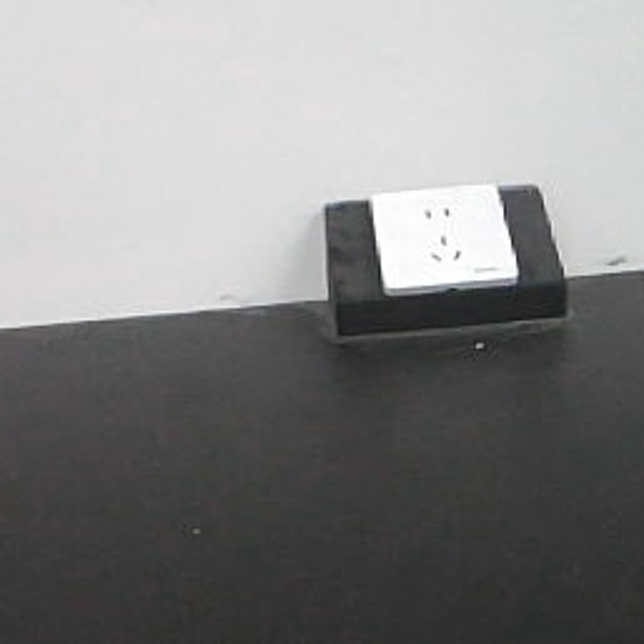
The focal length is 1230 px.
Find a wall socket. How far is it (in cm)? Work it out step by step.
Pixel: (442, 236)
Endpoints: (379, 245), (509, 233)
Span in pixels = √((509 - 379)² + (245 - 233)²) = 131 px
Real span ≈ 8.4 cm
Depth = focal length × real span / span in pixels = 1230 × 8.4 / 131 = 78.9 cm
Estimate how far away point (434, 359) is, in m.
0.73
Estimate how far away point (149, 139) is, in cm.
82.2
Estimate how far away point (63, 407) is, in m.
0.70
